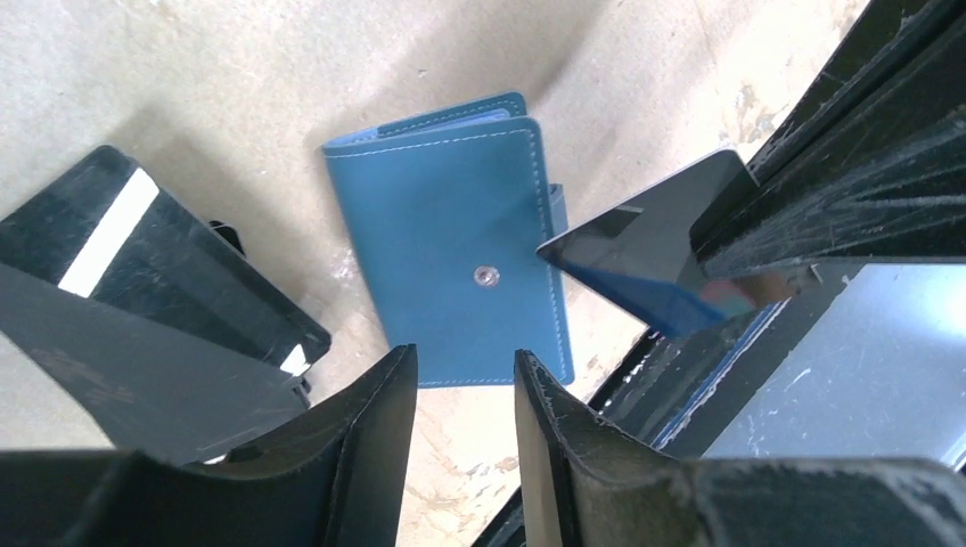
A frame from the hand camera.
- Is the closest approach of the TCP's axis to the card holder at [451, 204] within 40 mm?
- yes
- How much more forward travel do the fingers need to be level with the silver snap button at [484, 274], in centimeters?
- approx. 3.5 cm
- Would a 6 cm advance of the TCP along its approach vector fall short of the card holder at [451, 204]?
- no
